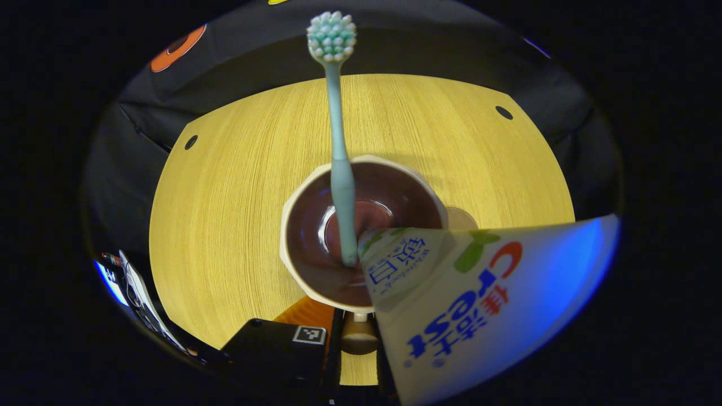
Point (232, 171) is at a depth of 31 cm.
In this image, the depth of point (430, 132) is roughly 29 cm.
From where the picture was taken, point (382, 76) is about 33 cm away.
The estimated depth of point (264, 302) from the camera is 26 cm.
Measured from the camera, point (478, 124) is 29 cm away.
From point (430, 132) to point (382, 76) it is 22 cm.
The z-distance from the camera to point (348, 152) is 30 cm.
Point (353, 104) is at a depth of 32 cm.
